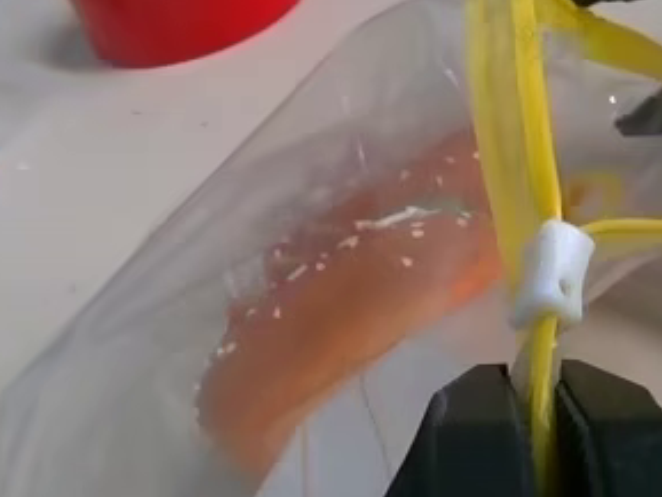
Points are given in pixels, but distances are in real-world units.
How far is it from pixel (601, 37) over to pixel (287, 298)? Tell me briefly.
roughly 8.5 cm
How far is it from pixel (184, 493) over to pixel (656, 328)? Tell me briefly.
roughly 11.2 cm
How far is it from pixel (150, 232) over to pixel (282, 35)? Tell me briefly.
roughly 15.1 cm
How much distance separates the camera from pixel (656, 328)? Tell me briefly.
Its depth is about 19.8 cm.
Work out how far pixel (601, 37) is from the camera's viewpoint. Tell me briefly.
About 16.9 cm.
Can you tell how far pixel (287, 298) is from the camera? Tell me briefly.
Around 20.2 cm.
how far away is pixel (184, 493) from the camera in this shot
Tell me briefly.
Somewhere near 20.3 cm.
